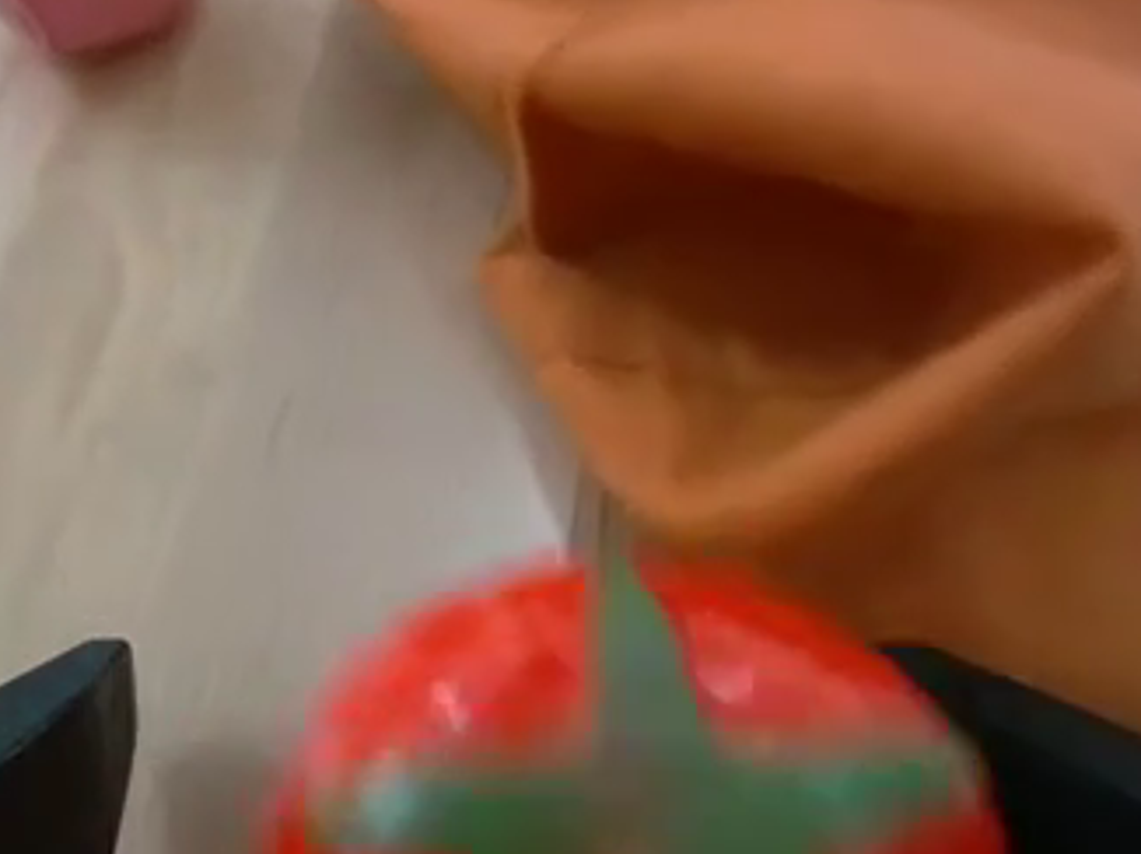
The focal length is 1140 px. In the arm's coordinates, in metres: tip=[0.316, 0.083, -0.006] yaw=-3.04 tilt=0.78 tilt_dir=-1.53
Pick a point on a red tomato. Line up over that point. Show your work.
Red tomato: pixel (467, 698)
Going straight down, the gripper lands at: (528, 701)
Gap right in the image: about -0.009 m
Gap up in the image: about -0.007 m
Image right, in the arm's axes = (cos(yaw), sin(yaw)) = (cos(-3.04), sin(-3.04)) = (-0.995, -0.101)
Image up, in the arm's axes = (-sin(yaw), cos(yaw)) = (0.101, -0.995)
Move = gap right * image right + gap up * image up = -0.009 * (-0.995, -0.101) + (-0.007) * (0.101, -0.995) = (0.008, 0.008) m
Target = tip + move = (0.316, 0.083) + (0.008, 0.008) = (0.324, 0.091) m
Length of the move = sqrt(0.008^2 + 0.008^2) = 0.011 m
Already lined up (within 0.02 m)? 0.011 < 0.02, so yes
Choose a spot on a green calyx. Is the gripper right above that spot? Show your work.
Green calyx: pixel (670, 831)
Going straight down, the gripper lands at: (528, 701)
Gap right in the image: about 0.004 m
Gap up in the image: about -0.018 m
Image right, in the arm's axes = (cos(yaw), sin(yaw)) = (cos(-3.04), sin(-3.04)) = (-0.995, -0.101)
Image up, in the arm's axes = (-sin(yaw), cos(yaw)) = (0.101, -0.995)
Move = gap right * image right + gap up * image up = 0.004 * (-0.995, -0.101) + (-0.018) * (0.101, -0.995) = (-0.006, 0.018) m
Target = tip + move = (0.316, 0.083) + (-0.006, 0.018) = (0.310, 0.101) m
Length of the move = sqrt((-0.006)^2 + 0.018^2) = 0.019 m
Lined up (within 0.02 m)? 0.019 < 0.02, so yes
